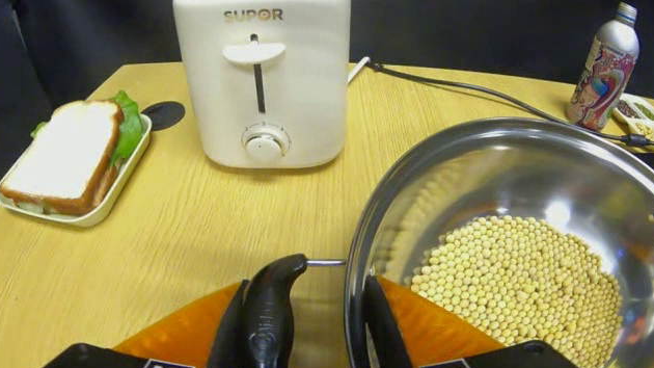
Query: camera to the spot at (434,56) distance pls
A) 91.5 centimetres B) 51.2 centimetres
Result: B
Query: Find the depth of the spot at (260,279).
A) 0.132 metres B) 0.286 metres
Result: A
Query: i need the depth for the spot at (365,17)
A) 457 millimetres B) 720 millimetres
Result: A
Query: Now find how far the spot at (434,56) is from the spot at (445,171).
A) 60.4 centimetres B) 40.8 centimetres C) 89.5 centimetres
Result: B
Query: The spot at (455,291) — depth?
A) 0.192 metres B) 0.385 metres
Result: A
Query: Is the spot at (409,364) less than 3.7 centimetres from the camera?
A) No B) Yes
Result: A
